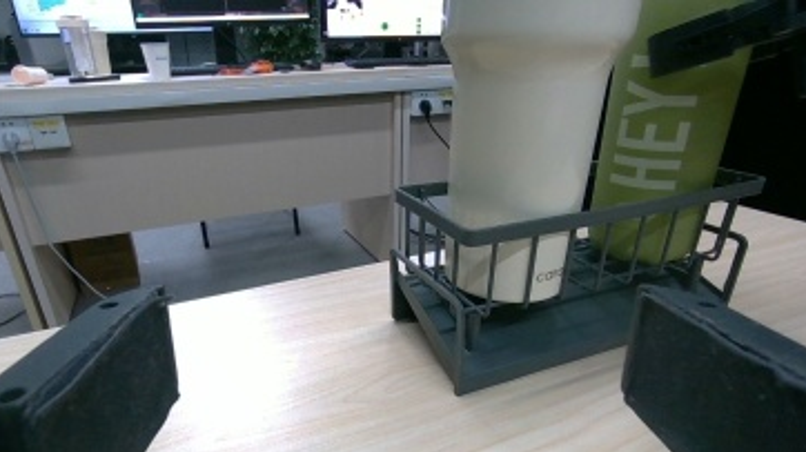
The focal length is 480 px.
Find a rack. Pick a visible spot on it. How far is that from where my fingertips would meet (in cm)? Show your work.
Where the fingertips would meet: at (404, 294), depth ≈ 11.2 cm
Rack: at (497, 339), depth ≈ 30.5 cm
Ahead = object depth - fingertip depth = 30.5 - 11.2 = 19.3 cm
Right of the fingertips ≈ 7.7 cm
Down from the fingertips ≈ 4.0 cm
Straight-line distance = sqrt(ahead^2 + right^2 + down^2) = sqrt(19.3^2 + 7.7^2 + 4.0^2) = 21.2 cm
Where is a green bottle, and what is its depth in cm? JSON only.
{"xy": [671, 112], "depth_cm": 28.2}
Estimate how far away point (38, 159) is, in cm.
126.1
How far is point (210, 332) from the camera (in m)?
0.35
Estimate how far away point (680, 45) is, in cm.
25.2
